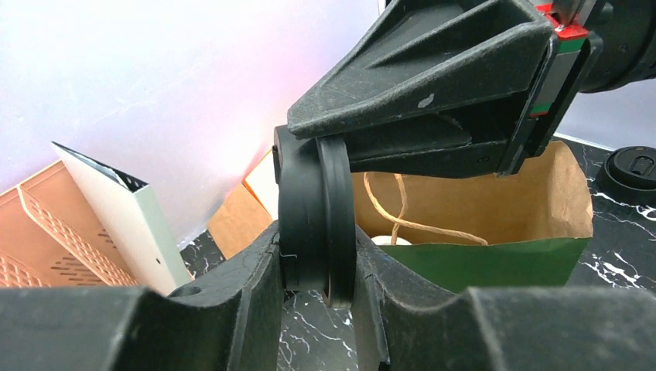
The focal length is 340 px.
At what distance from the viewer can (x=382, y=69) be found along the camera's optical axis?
110mm

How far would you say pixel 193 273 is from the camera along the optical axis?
629 mm

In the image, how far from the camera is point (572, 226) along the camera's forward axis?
0.268m

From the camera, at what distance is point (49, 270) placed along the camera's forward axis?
0.523 meters

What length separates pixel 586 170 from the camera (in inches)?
23.30

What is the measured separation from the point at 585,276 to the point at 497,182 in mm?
254

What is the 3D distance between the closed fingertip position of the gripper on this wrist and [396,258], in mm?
158

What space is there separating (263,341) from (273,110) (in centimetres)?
69.0

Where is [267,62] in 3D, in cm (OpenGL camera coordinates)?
(-11.1, 25.4, -67.4)

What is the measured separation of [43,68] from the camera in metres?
0.441

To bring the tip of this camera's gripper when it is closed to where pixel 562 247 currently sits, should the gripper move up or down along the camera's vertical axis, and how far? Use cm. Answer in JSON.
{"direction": "down", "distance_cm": 2.6}

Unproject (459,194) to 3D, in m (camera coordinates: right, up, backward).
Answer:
(0.159, -0.007, -0.388)

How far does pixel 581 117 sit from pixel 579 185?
49.3cm

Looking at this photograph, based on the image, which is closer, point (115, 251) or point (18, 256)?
point (18, 256)

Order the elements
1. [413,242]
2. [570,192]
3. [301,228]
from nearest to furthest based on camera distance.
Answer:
[301,228] < [570,192] < [413,242]

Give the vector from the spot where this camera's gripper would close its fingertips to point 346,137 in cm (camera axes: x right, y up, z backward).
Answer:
(1.1, 3.7, 2.4)

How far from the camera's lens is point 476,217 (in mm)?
403

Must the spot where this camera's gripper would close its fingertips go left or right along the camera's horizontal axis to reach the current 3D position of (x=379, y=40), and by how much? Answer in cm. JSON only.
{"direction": "right", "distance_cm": 2.3}

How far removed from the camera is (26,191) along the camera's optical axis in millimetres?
453

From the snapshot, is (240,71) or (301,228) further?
(240,71)

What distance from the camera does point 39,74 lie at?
44.1cm

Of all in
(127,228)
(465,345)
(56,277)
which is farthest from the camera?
(56,277)

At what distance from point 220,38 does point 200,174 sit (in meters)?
0.258

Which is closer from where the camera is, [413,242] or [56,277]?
[413,242]

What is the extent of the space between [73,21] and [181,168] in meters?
0.275

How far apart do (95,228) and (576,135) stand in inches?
35.96

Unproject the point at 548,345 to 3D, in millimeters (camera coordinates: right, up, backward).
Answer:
(20, -14, -30)
